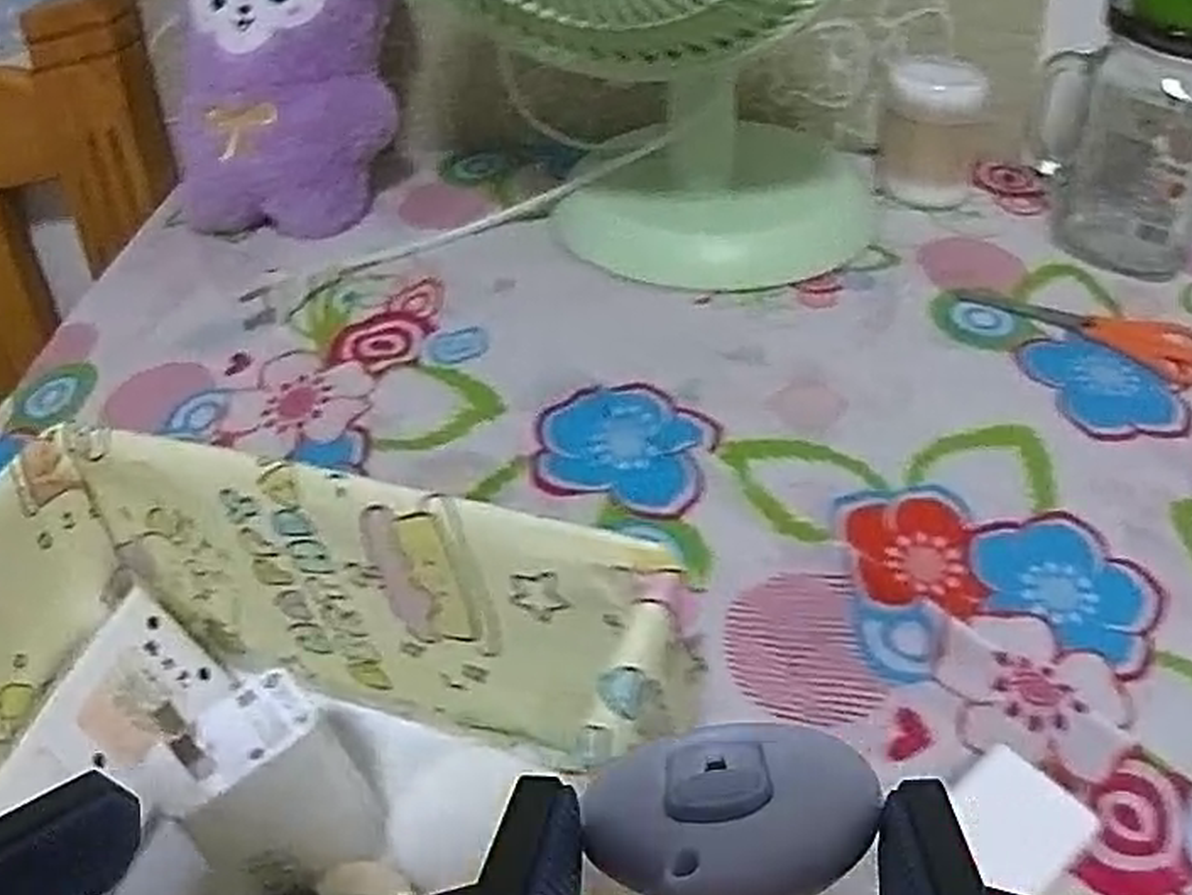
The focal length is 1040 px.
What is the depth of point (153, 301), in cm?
48.2
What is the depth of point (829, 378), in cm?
43.5
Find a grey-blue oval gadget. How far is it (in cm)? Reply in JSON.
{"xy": [732, 821], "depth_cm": 11.8}
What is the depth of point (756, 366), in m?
0.441
